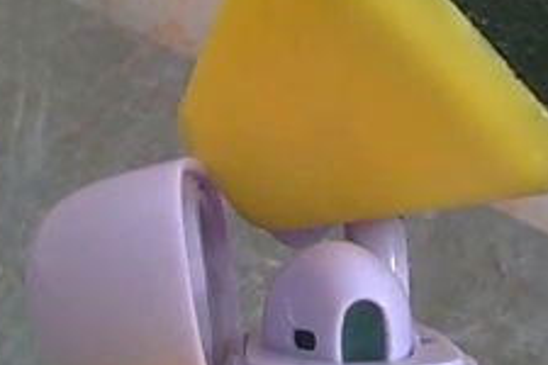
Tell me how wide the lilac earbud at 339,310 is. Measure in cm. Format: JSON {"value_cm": 1.1}
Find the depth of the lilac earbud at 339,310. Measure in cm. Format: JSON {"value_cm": 7.2}
